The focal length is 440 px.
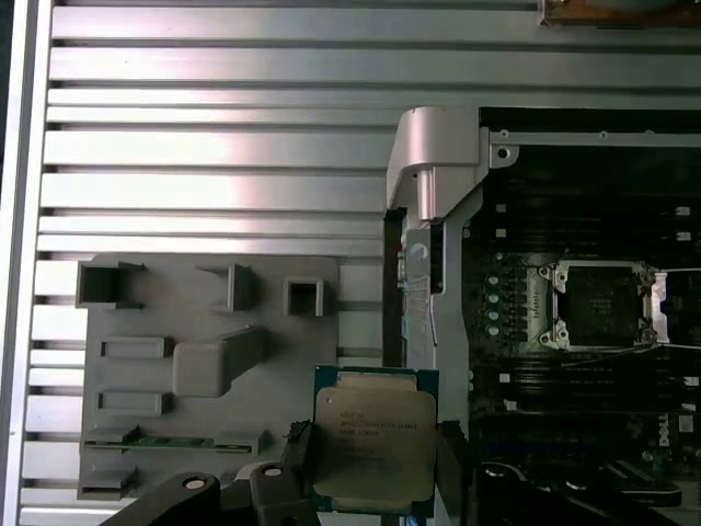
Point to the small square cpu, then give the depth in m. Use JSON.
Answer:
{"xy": [371, 436], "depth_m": 0.152}

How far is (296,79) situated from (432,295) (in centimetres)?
26.7

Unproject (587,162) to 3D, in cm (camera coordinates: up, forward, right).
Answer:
(6.2, 25.4, 14.1)

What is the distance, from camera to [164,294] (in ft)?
1.238

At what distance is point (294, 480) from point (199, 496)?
21 mm

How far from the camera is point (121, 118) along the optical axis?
0.396 metres

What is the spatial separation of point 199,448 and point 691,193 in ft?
1.474

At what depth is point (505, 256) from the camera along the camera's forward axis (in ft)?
1.179

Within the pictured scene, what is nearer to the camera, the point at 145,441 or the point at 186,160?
the point at 145,441

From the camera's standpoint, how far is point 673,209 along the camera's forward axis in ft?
1.150

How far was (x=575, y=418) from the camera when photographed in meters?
0.350

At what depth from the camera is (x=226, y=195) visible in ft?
1.275

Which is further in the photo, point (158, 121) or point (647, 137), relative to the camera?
point (158, 121)

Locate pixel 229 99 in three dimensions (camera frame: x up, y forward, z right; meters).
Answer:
(0.154, 0.395, -0.108)

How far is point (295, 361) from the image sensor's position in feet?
1.221

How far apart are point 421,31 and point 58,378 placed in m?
0.452

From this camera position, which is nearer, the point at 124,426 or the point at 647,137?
the point at 647,137

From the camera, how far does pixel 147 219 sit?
1.275 ft
